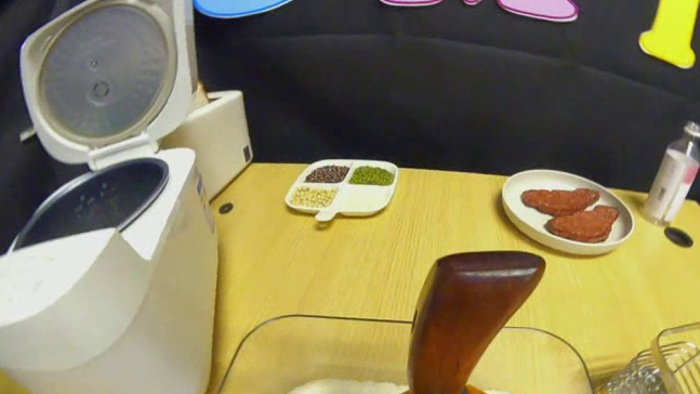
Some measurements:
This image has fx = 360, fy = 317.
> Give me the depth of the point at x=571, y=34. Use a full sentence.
The z-distance from the camera to the point at x=571, y=34 is 476 millimetres.
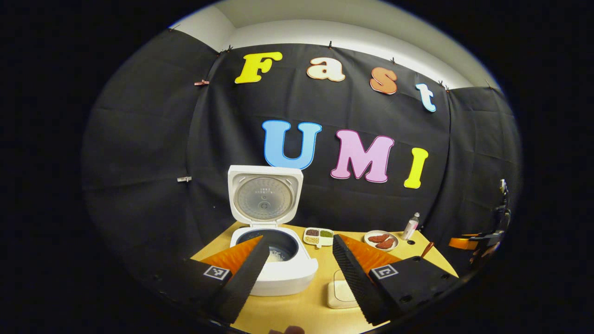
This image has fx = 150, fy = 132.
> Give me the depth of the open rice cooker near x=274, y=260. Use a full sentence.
The z-distance from the camera to the open rice cooker near x=274, y=260 is 457 millimetres.
